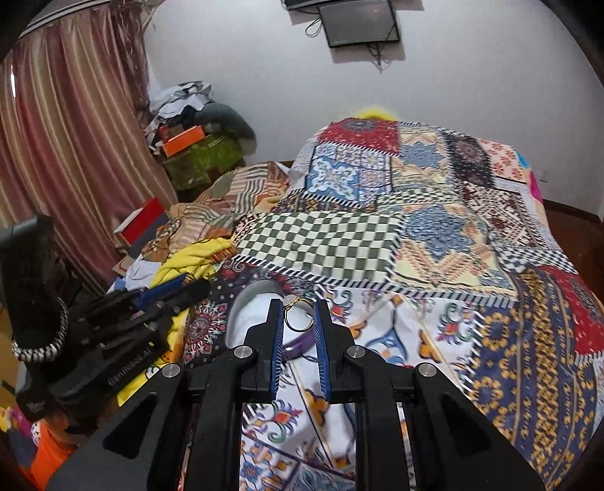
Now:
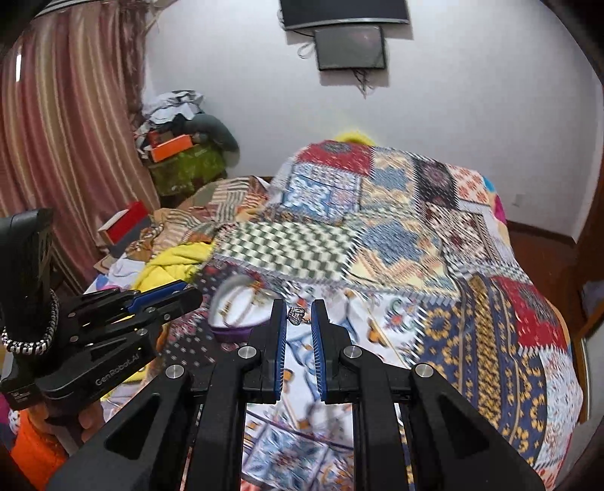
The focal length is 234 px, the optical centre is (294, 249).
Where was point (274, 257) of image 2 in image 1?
[301, 254]
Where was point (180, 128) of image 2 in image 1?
[190, 120]
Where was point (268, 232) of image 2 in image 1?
[292, 225]
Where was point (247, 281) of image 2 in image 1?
[271, 287]
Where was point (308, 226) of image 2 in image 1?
[338, 214]
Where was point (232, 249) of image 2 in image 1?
[252, 247]
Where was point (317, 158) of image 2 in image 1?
[339, 137]
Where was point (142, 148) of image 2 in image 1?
[154, 144]
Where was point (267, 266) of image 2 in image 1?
[294, 266]
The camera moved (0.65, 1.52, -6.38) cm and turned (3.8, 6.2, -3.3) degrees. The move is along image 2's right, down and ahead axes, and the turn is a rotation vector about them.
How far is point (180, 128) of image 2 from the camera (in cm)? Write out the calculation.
Same point in image 1: (190, 120)
Lens distortion: too large to triangulate
Estimated depth ≈ 125.9 cm
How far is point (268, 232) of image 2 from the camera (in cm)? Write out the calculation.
Same point in image 1: (292, 225)
Lens distortion: small
With the camera's turn undone = (292, 225) rotated by (-3.8, -6.2, 3.3) degrees = (268, 240)
Disparity in y = 240 − 232 = 8 px, too small to triangulate
Estimated depth ≈ 42.5 cm
